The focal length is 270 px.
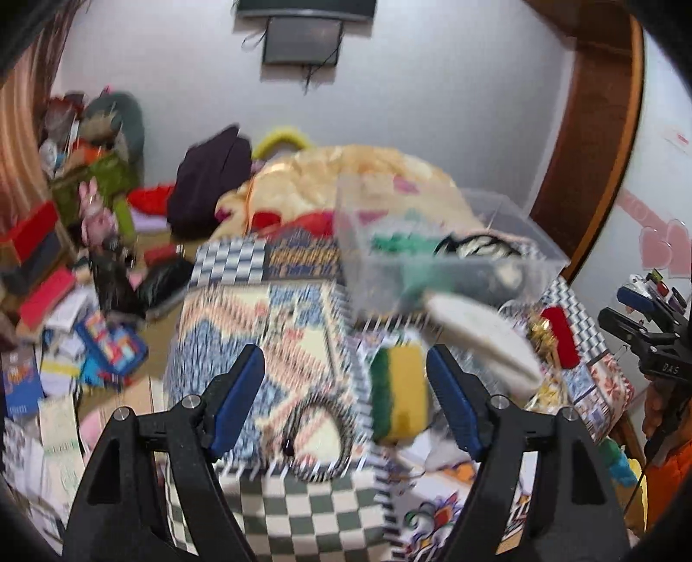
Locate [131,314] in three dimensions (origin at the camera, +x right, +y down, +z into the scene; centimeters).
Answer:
(-48.2, 7.9, 44.8)

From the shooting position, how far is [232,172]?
2.348 feet

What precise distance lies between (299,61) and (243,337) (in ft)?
4.725

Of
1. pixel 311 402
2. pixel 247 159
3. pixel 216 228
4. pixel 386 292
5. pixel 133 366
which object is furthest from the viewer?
pixel 247 159

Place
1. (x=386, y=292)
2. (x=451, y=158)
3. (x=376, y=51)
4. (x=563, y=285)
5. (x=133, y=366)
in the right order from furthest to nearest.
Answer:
(x=451, y=158) → (x=376, y=51) → (x=133, y=366) → (x=563, y=285) → (x=386, y=292)

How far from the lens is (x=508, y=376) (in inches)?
6.37

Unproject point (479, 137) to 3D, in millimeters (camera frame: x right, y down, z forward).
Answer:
(965, -1027, 1550)

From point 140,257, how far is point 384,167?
834mm

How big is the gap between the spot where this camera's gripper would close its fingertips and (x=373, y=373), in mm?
74

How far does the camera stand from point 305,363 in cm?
20.4

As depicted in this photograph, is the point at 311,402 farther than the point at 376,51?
No

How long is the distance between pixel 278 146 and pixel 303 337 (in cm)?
146.8

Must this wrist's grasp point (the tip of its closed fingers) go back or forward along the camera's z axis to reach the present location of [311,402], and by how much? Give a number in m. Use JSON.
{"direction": "forward", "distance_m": 0.049}

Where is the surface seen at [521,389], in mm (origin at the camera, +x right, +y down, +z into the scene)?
(128, 81, 152)

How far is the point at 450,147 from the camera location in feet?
5.194

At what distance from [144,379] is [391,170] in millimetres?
848

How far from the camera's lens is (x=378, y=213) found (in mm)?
337

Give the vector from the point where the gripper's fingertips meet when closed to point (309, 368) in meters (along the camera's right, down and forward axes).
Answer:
(-0.029, 0.036, 0.070)

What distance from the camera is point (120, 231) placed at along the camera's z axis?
2.170ft

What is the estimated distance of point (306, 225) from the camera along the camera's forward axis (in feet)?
1.559

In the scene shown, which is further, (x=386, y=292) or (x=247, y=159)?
(x=247, y=159)

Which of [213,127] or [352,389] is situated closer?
[352,389]

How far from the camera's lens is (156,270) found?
21.38 inches

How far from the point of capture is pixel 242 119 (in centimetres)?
122.9

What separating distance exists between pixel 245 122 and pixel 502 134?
1796 mm

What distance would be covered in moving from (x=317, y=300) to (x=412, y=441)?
0.504 ft

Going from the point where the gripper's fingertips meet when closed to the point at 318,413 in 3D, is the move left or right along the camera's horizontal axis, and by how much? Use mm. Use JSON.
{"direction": "left", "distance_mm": 20}
